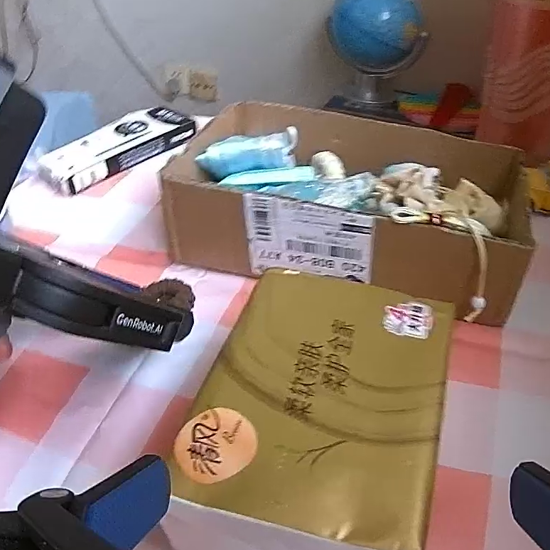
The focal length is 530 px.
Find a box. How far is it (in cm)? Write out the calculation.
Position in the image: (307, 448)
Endpoints: (188, 414), (436, 459)
Apparent size = √((436 - 188)² + (459 - 414)²) = 252 px
True size ≈ 9.1 cm
Depth = focal length · true size / apparent size = 530 · 9.1 / 252 = 19.1 cm
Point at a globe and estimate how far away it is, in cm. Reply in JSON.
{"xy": [374, 18], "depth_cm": 92.0}
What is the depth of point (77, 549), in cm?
7.2
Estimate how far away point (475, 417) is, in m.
0.269
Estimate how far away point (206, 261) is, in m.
0.332
